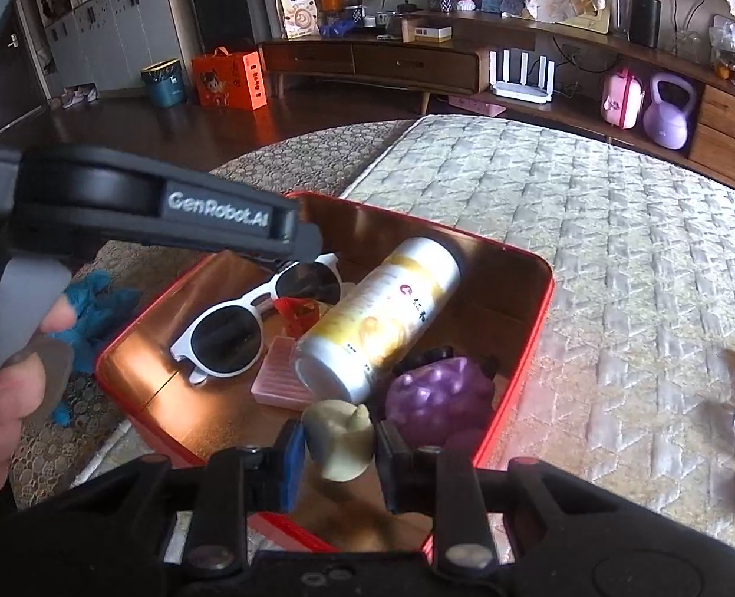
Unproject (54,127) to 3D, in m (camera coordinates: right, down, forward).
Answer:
(-2.570, -1.497, 2.777)

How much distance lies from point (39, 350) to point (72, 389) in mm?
174

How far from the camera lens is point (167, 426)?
0.739 ft

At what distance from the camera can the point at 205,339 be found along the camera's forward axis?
0.795 feet

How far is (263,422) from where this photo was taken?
0.23 meters

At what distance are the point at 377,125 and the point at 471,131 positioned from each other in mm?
133

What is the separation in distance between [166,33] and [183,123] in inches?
31.63

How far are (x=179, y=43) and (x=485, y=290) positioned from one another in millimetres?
2770

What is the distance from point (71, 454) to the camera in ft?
0.72

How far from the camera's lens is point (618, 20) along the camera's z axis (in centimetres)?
122.7

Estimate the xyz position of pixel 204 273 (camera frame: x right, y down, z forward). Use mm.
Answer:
(-95, -15, 245)

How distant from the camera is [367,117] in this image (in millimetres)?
1772

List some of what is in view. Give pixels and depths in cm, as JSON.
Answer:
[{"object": "cream toy", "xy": [340, 437], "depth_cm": 12.5}]

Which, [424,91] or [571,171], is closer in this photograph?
[571,171]

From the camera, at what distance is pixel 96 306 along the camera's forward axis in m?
0.28

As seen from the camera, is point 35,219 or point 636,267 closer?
point 35,219

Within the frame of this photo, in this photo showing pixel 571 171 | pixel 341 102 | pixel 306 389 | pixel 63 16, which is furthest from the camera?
pixel 63 16

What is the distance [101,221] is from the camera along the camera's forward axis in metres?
0.09
